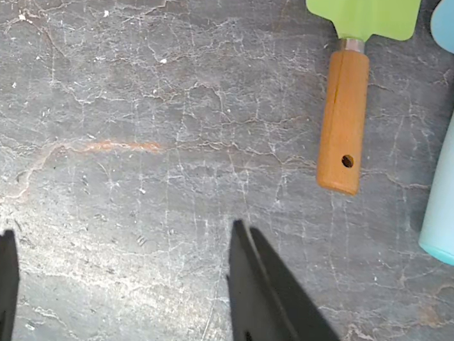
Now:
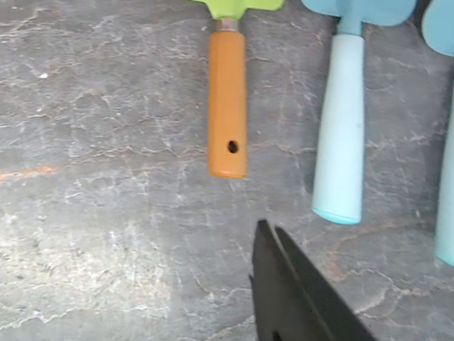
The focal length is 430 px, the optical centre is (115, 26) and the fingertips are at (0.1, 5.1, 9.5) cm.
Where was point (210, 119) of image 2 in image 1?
[324, 132]
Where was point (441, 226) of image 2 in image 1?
out of view
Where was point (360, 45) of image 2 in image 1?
out of view
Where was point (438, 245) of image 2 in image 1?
out of view
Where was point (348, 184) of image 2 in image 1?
out of view
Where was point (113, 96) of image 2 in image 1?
[226, 93]
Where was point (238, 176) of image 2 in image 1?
[348, 191]
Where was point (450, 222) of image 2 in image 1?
out of view
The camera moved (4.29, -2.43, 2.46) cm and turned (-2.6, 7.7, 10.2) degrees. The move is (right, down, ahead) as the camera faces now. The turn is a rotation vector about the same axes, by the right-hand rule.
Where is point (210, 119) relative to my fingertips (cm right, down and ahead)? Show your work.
Match in image 1: (324, 132)
Lens distortion: small
With the camera's turn undone = (324, 132) rotated by (2.6, -7.7, -10.2) degrees = (268, 75)
Parallax in x = 268 − 210 = 58 px
Pixels from centre = 268 − 115 = 153 px
Depth = (focal length × move right − pixels from centre × move ahead) / parallax = (430 × 4.29 − 153 × 2.46) / 58 = (1844.7 − 376.38) / 58 = 1468.32 / 58 = 25.3 cm
Right of the camera ≈ 5.6 cm
Down from the camera ≈ 5.1 cm
From the fingertips = (right, down, depth) − fingertips = (5.6, 5.1, 25.3) − (0.1, 5.1, 9.5) = (5.5, 0.0, 15.8) cm
If I closed now, would that point be between the fingertips? no
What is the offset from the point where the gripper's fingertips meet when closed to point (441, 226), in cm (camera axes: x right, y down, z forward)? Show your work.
Match in image 1: out of view, so can't triangulate
Depth by eye ≈ 25.2 cm
Right of the camera ≈ 19.2 cm
Down from the camera ≈ 11.0 cm
From the fingertips = (right, down, depth) − fingertips = (19.2, 11.0, 25.2) − (0.1, 5.1, 9.5) = (19.1, 5.9, 15.7) cm
If I closed now, would that point be between the fingertips? no
